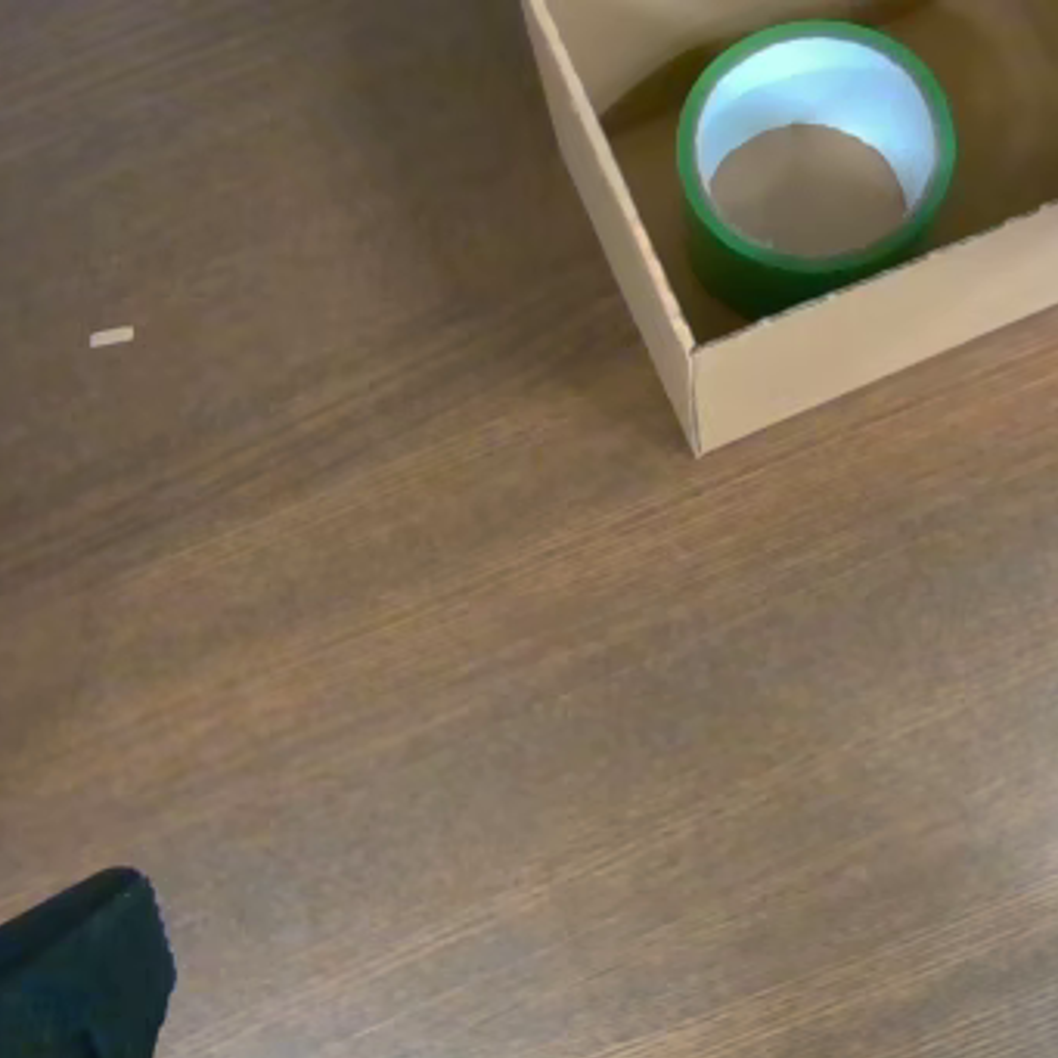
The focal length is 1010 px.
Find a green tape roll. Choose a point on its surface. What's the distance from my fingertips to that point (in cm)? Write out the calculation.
Where the fingertips would meet: pixel (661, 917), depth ≈ 9.5 cm
Green tape roll: pixel (823, 72), depth ≈ 34.6 cm
Ahead = object depth - fingertip depth = 34.6 - 9.5 = 25.1 cm
Right of the fingertips ≈ 5.3 cm
Down from the fingertips ≈ -20.2 cm
Straight-line distance = sqrt(ahead^2 + right^2 + down^2) = sqrt(25.1^2 + 5.3^2 + (-20.2)^2) = 32.7 cm
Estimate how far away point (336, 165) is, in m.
0.390
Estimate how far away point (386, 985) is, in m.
0.340
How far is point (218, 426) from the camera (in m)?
0.375
